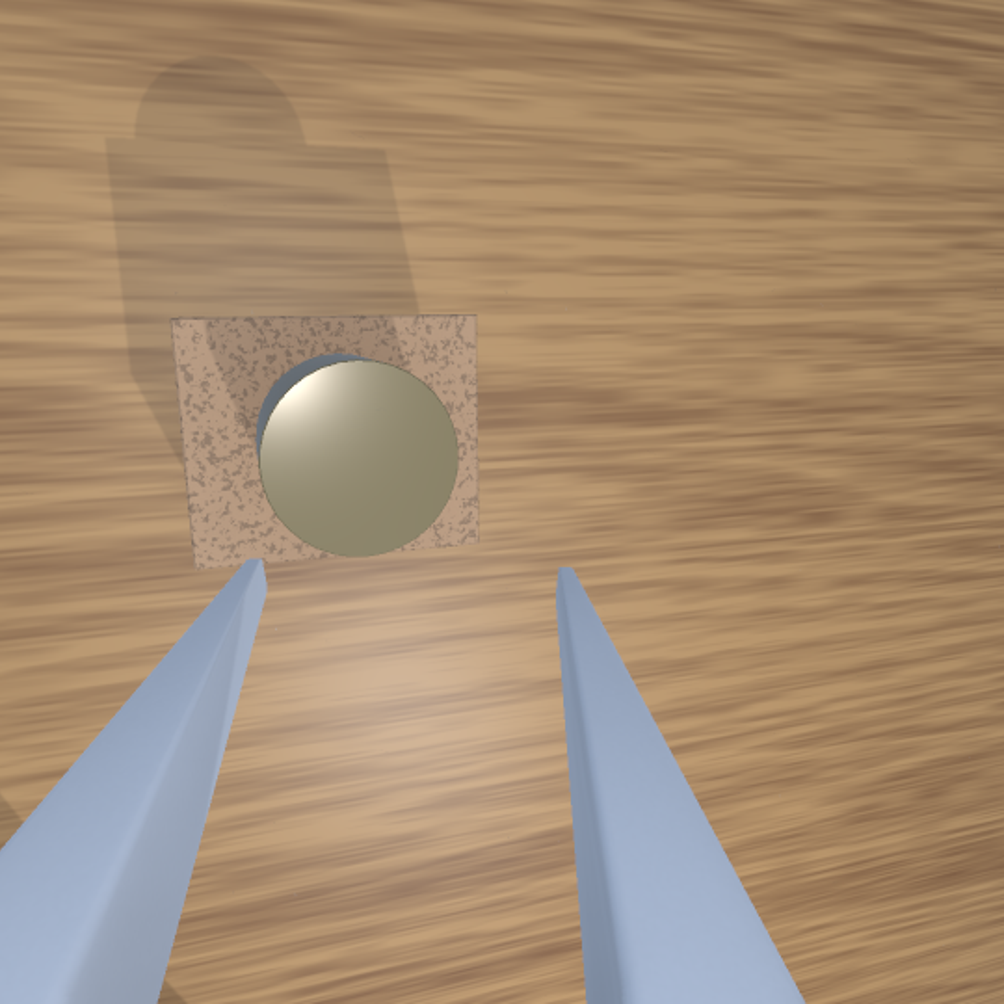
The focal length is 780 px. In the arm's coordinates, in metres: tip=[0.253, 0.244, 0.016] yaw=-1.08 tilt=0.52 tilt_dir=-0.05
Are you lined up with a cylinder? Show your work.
Cylinder: pixel (356, 454)
Where the gripper would land: (341, 473)
Error right in the picture ~ 0.004 m
Error up in the picture ~ 0.006 m
Picture right, in the arm's axes = (cos(yaw), sin(yaw)) = (cos(-1.08), sin(-1.08)) = (0.471, -0.882)
Picture up, in the arm's axes = (-sin(yaw), cos(yaw)) = (0.882, 0.471)
Move = error right * picture right + error up * picture up = 0.004 * (0.471, -0.882) + 0.006 * (0.882, 0.471) = (0.007, -0.001) m
Target = tip + move = (0.253, 0.244) + (0.007, -0.001) = (0.260, 0.243) m
Length of the move = sqrt(0.007**2 + (-0.001)**2) = 0.007 m
Lined up (within 0.02 m)? 0.007 < 0.02, so yes
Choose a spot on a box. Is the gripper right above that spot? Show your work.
Box: pixel (238, 387)
Where the gripper would land: (341, 473)
Error right in the picture ~ -0.028 m
Error up in the picture ~ 0.020 m
Picture right, in the arm's axes = (cos(yaw), sin(yaw)) = (cos(-1.08), sin(-1.08)) = (0.471, -0.882)
Picture up, in the arm's axes = (-sin(yaw), cos(yaw)) = (0.882, 0.471)
Move = error right * picture right + error up * picture up = -0.028 * (0.471, -0.882) + 0.020 * (0.882, 0.471) = (0.004, 0.034) m
Target = tip + move = (0.253, 0.244) + (0.004, 0.034) = (0.257, 0.278) m
Length of the move = sqrt(0.004**2 + 0.034**2) = 0.034 m
Lined up (within 0.02 m)? 0.034 >= 0.02, so no
